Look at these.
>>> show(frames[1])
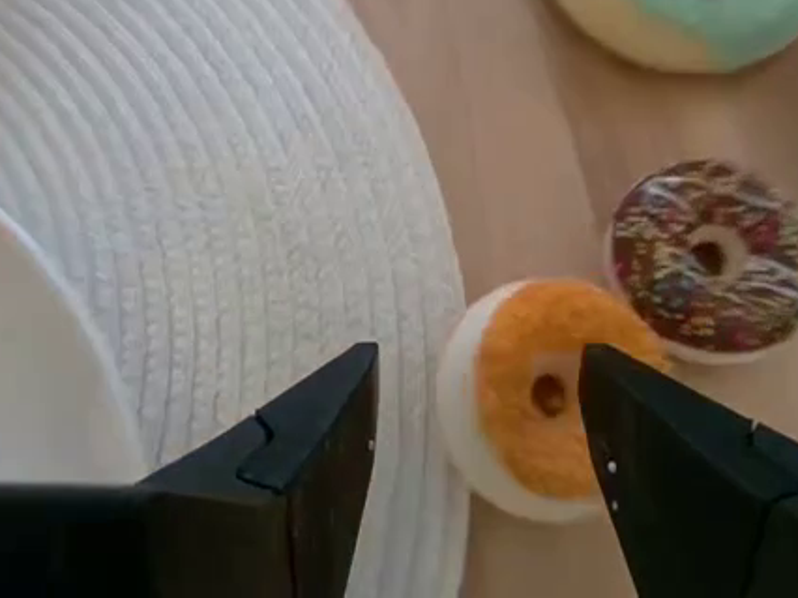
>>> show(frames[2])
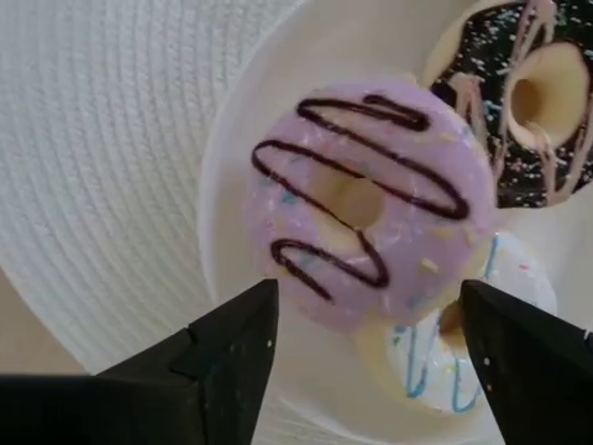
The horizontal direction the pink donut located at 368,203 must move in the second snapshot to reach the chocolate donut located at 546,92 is right.
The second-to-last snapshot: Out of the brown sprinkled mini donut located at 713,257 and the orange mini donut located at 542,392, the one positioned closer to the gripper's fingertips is the orange mini donut.
